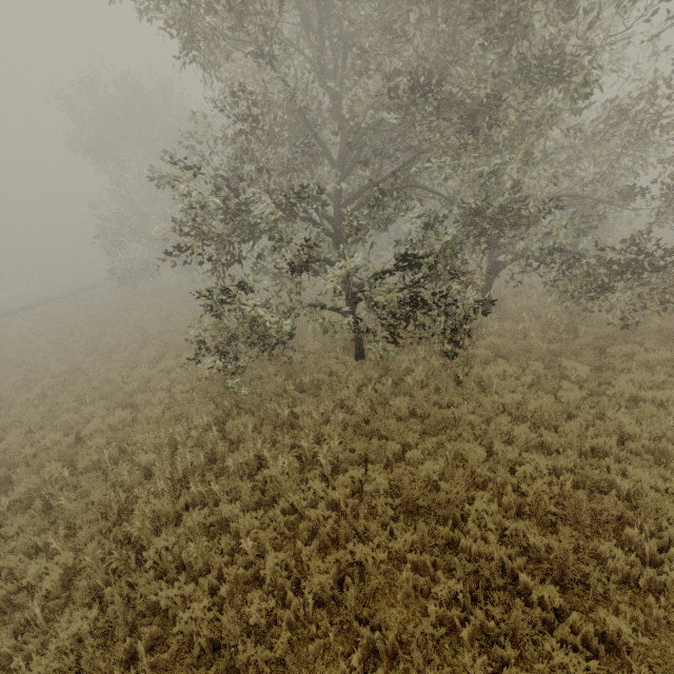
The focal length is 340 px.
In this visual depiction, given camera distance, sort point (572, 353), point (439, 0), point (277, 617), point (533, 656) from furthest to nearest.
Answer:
point (572, 353) → point (439, 0) → point (277, 617) → point (533, 656)

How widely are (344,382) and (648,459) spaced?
7315mm

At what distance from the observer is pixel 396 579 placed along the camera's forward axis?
538 centimetres

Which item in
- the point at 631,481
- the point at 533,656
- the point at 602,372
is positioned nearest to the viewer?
the point at 533,656

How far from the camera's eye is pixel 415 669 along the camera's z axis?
13.6 feet

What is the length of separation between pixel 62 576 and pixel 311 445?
4974 millimetres

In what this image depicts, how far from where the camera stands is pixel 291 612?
194 inches

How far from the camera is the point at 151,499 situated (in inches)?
265

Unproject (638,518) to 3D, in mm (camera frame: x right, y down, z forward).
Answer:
(4602, 2771, 5141)

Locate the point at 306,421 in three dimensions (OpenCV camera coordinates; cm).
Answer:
(-76, 216, 858)

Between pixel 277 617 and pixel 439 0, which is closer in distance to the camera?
pixel 277 617

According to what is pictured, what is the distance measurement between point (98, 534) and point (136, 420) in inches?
207

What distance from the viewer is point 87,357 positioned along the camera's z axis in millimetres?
16891

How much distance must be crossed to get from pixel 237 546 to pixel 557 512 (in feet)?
18.6

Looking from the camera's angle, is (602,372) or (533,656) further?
(602,372)

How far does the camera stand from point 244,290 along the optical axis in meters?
8.22

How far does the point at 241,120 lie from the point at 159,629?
373 inches

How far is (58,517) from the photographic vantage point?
7586 mm

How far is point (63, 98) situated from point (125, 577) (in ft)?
109

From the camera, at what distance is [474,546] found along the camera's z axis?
538 cm

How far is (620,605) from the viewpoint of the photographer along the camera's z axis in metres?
4.51

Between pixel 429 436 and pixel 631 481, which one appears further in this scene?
pixel 429 436
